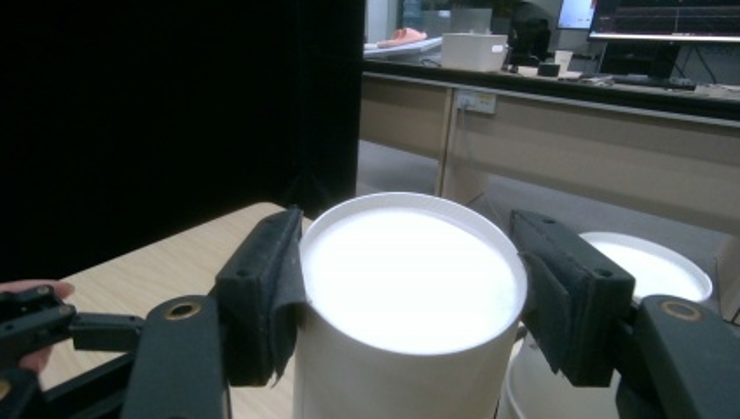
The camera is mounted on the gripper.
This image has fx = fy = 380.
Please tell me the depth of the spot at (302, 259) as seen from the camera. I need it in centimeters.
8.8
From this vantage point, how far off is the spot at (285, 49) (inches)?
52.7
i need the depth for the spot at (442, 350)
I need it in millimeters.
69
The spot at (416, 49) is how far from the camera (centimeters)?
171.2
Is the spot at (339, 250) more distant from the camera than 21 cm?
No.
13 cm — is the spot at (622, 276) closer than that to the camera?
Yes.
